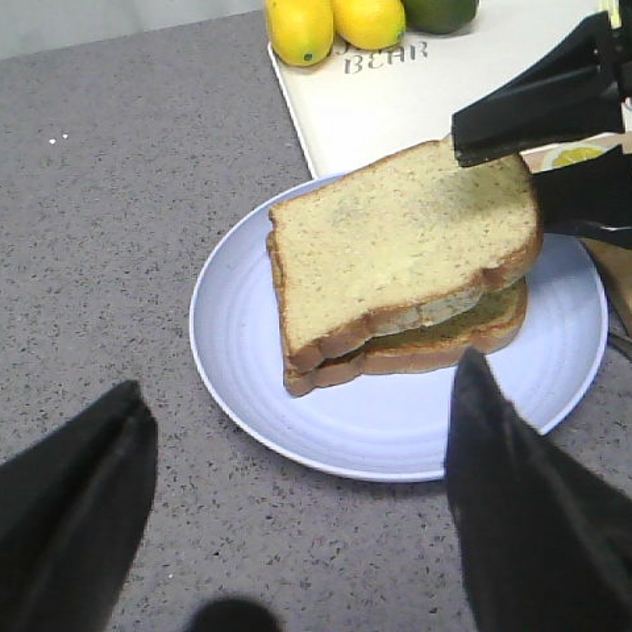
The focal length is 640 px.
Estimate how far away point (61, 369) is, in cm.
38.5
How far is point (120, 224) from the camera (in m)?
0.47
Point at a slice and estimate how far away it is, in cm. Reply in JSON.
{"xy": [486, 328], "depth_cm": 34.2}
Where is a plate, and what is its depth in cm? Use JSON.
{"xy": [374, 427], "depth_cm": 33.2}
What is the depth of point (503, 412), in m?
0.10
